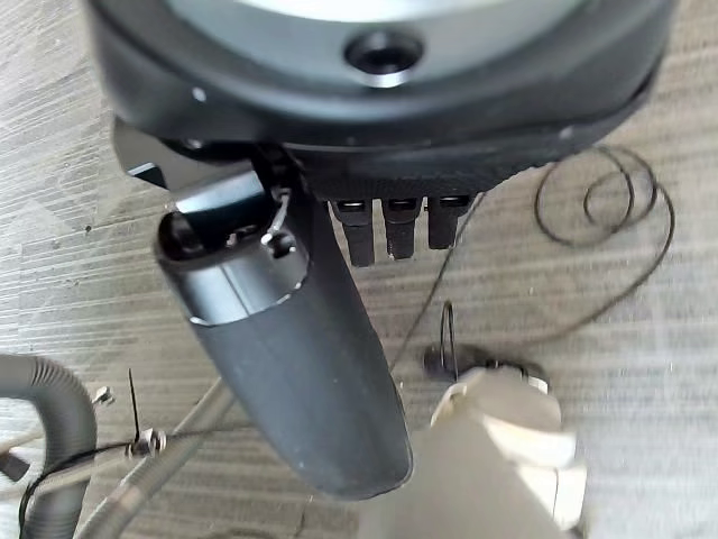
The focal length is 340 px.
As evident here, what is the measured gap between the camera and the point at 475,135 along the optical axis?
6.1 centimetres

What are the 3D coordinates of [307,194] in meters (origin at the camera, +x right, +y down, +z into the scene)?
(-0.011, -0.019, 0.076)

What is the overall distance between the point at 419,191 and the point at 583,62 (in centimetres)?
3.9

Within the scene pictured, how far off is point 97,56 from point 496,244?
1.956 ft

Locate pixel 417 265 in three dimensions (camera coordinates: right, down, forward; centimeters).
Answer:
(11.2, -2.8, 62.3)

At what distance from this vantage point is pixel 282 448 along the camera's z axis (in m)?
0.10

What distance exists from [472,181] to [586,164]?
0.60m

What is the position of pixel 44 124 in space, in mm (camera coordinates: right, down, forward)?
(-955, -478, 1026)

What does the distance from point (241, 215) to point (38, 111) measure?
1.46m

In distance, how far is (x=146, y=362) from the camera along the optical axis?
2.711 feet

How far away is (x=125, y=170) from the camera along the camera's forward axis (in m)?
0.07

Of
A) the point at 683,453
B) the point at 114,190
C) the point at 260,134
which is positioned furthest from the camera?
the point at 114,190

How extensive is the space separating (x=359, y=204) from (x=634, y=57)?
0.242 feet

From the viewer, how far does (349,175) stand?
7.4 cm

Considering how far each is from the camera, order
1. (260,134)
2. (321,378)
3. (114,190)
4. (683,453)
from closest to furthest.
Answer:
(260,134) → (321,378) → (683,453) → (114,190)

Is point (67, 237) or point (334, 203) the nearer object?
point (334, 203)

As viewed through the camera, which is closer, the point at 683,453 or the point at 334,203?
the point at 334,203

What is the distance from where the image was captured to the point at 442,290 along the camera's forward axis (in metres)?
0.60

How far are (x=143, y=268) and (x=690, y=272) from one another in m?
1.09

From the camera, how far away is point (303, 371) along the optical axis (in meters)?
0.08

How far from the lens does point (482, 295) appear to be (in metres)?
0.58

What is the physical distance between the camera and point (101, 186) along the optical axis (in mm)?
925

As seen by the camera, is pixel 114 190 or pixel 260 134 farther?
pixel 114 190
